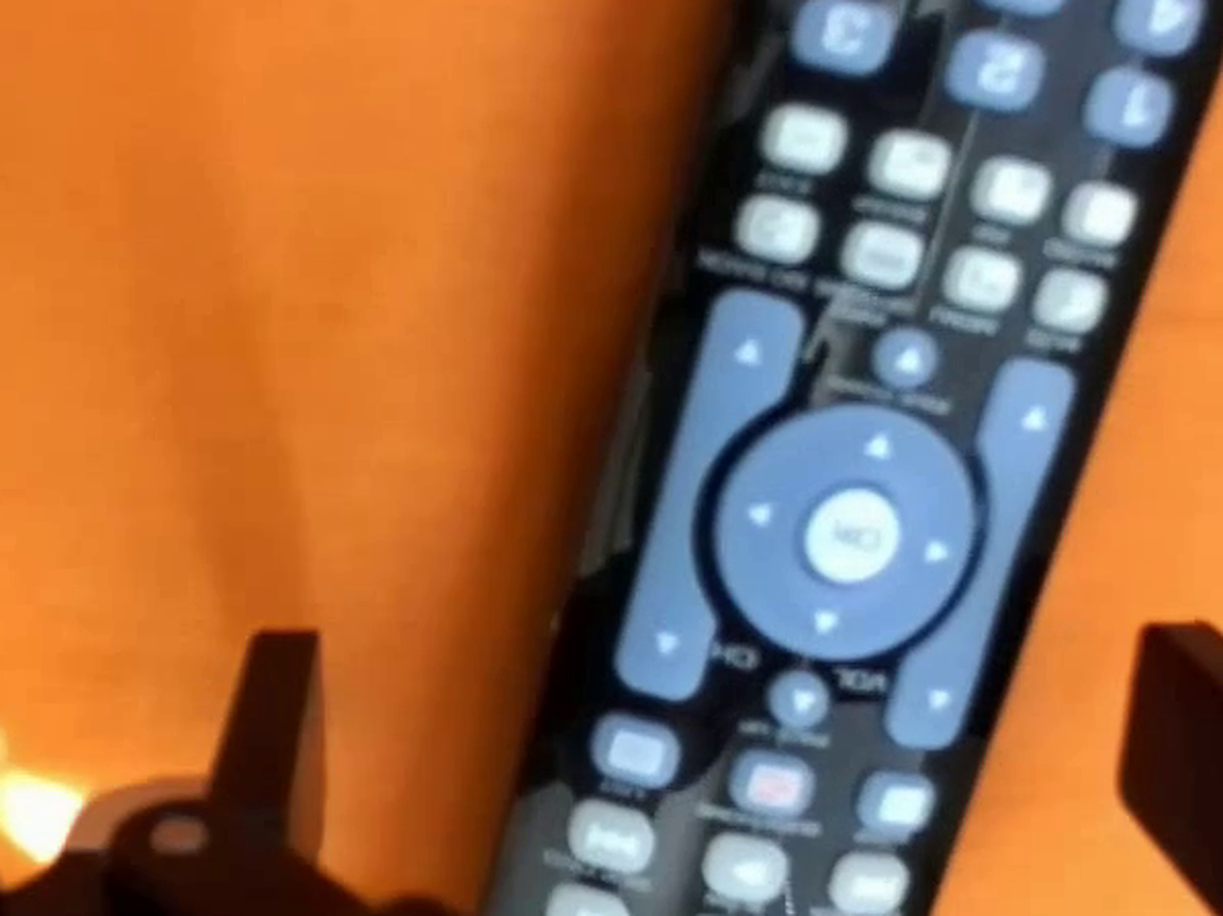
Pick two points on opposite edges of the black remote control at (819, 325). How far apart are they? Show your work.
True size ≈ 4.5 cm
Edge pixels: (667, 273), (1094, 420)
Size in the image = √((1094 - 667)² + (420 - 273)²) = 452 px
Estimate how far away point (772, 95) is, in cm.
13.8
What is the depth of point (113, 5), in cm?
14.4
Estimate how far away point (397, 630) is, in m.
0.164
